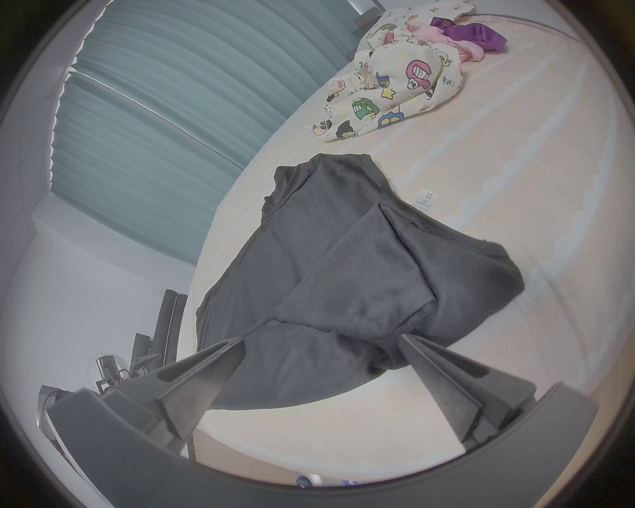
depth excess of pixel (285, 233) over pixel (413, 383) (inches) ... 7.2
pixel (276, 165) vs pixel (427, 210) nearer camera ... pixel (427, 210)
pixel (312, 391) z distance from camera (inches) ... 5.1
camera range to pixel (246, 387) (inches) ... 7.4
